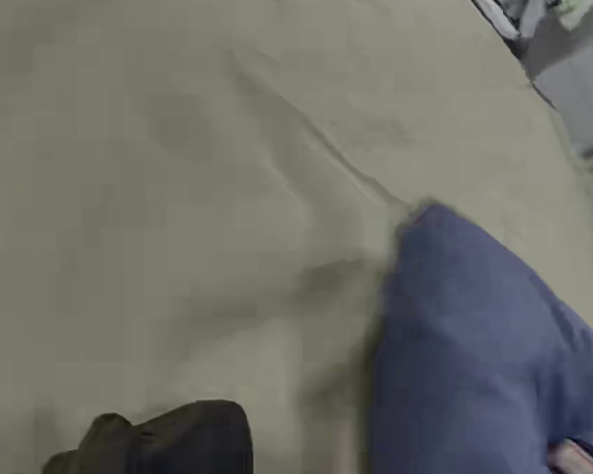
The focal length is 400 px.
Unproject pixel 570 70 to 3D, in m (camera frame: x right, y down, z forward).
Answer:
(2.119, -1.404, 2.470)

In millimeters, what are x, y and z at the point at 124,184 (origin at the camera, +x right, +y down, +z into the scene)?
(-58, -16, 127)

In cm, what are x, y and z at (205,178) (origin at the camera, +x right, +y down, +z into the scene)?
(-3.5, -2.1, 14.9)

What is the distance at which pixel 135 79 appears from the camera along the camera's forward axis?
142mm

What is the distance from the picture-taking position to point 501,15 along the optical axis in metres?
2.340

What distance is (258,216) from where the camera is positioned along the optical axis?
159 millimetres

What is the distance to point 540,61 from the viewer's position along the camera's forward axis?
267.5 cm

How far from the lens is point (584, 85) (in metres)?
2.509

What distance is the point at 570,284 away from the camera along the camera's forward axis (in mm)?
427

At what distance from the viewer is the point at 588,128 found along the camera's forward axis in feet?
9.083

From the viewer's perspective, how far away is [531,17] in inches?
91.52

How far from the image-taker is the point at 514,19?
7.981 ft

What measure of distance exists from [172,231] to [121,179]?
0.024 metres
